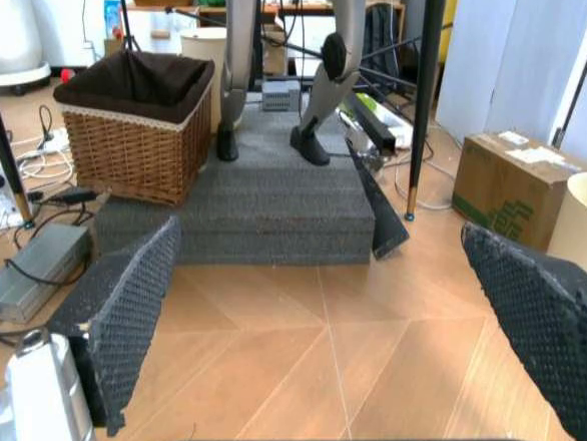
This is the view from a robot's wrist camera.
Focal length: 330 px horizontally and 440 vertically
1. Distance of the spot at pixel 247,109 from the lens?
152.4 centimetres.
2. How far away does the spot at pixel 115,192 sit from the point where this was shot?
88.1 centimetres.
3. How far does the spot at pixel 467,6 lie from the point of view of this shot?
151.4 centimetres.
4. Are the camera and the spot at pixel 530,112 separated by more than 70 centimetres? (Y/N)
Y.
